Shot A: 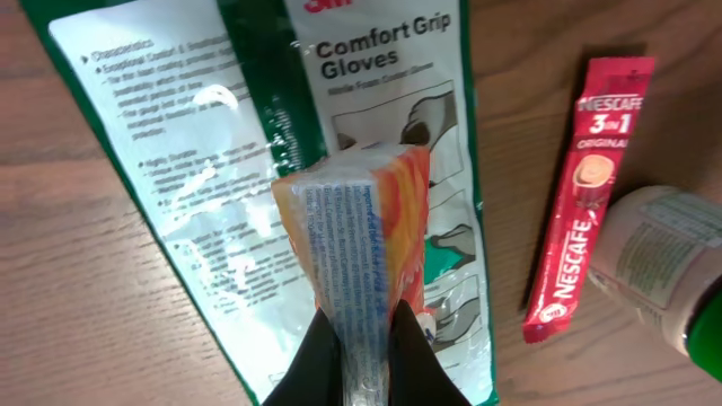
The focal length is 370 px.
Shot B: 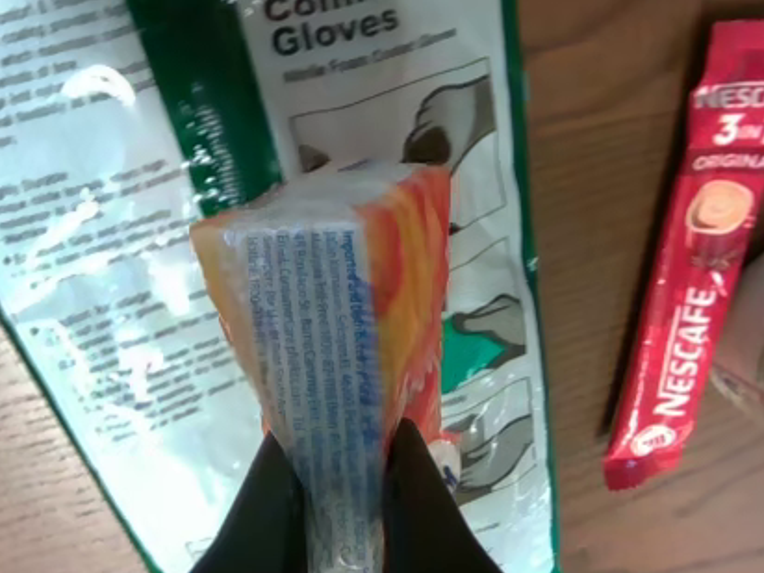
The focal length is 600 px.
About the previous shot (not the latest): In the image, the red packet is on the right.
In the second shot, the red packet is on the right.
